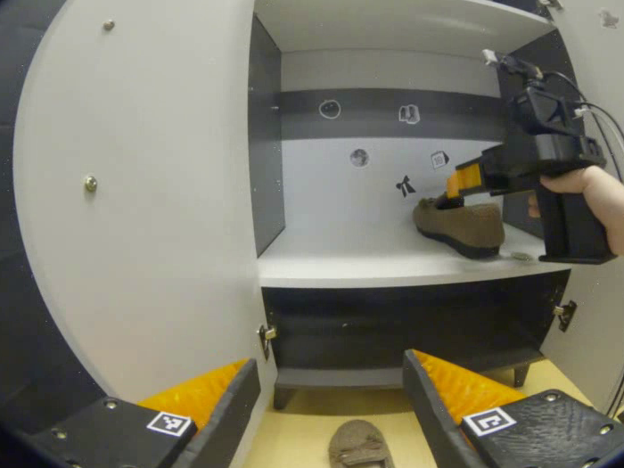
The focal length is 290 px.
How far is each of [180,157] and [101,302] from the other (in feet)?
0.407

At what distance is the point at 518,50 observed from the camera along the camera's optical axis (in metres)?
0.321

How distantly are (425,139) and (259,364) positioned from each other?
51.1 cm

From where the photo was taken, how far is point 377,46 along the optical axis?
432mm

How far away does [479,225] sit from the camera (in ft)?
1.119

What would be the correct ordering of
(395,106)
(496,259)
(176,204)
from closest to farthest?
(176,204) < (496,259) < (395,106)

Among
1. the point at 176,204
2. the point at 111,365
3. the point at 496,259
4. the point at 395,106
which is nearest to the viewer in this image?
the point at 111,365

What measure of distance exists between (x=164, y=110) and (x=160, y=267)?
0.117m

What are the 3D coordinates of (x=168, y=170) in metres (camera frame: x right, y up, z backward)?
(-0.096, 0.046, -0.168)

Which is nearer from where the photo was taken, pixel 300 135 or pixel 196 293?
pixel 196 293

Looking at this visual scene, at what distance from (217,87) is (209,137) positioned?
0.190ft

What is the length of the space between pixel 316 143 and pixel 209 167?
325mm

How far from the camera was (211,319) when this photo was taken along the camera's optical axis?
8.99 inches

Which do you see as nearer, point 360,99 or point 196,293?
point 196,293

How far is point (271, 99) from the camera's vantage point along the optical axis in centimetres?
43.1

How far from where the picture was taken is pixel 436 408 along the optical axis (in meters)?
0.083

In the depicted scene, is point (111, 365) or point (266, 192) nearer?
point (111, 365)

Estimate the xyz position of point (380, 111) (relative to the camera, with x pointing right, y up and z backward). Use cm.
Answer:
(12.7, 25.8, -47.6)

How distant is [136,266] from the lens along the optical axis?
0.463 feet

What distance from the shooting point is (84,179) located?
0.099 meters

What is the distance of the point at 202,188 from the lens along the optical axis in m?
0.216

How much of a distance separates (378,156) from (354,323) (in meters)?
0.365

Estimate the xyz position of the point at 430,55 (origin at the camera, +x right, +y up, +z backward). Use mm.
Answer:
(235, 402, -428)
